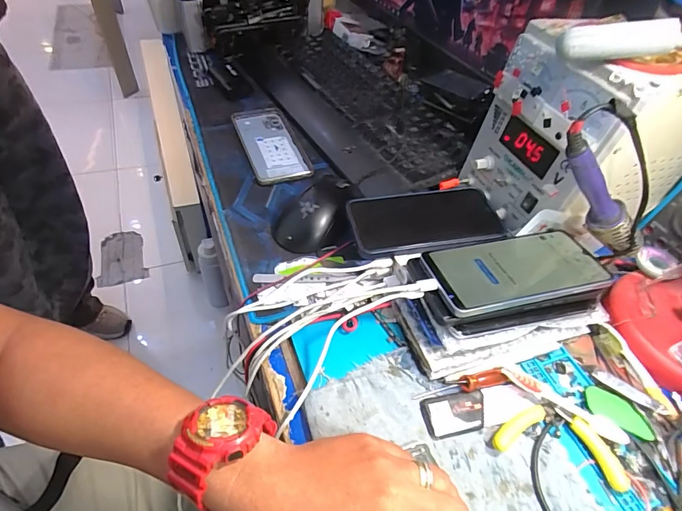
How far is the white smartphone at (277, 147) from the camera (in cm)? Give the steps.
Opposite edges: (257, 110), (287, 181)
Actual size parallel to the image plane ≈ 11.0 cm
Size in pixels = √((287 − 257)² + (181 − 110)²) = 77 px
Focal length ≈ 400 px
Distance from the camera = focal length × actual size / size in pixels = 400 × 11.0 / 77 = 57.1 cm
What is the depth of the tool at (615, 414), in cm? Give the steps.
Opposite edges: (583, 392), (655, 433)
Actual size parallel to the image plane ≈ 7.0 cm
Size in pixels = √((655 − 583)² + (433 − 392)²) = 83 px
Distance from the camera = focal length × actual size / size in pixels = 400 × 7.0 / 83 = 33.7 cm
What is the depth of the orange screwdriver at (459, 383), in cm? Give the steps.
Opposite edges: (413, 398), (507, 376)
Actual size parallel to the image plane ≈ 8.4 cm
Size in pixels = √((507 − 413)² + (398 − 376)²) = 97 px
Distance from the camera = focal length × actual size / size in pixels = 400 × 8.4 / 97 = 34.6 cm
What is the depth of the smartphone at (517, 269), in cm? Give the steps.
Opposite edges: (440, 292), (601, 263)
Actual size parallel to the image plane ≈ 15.1 cm
Size in pixels = √((601 − 440)² + (292 − 263)²) = 164 px
Distance from the camera = focal length × actual size / size in pixels = 400 × 15.1 / 164 = 36.8 cm
